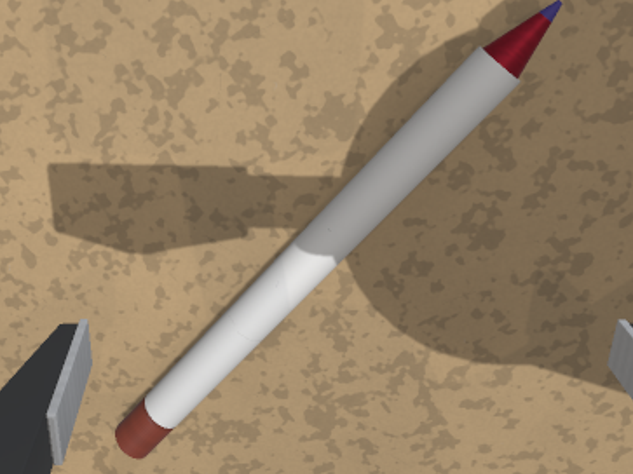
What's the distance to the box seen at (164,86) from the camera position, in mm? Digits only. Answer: 119
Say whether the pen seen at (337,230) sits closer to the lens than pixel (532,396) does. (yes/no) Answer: yes
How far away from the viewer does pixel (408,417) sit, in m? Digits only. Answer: 0.156
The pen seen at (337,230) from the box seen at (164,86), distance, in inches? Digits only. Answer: 1.5
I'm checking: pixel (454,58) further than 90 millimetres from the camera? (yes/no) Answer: yes
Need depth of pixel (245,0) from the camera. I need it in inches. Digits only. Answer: 4.4
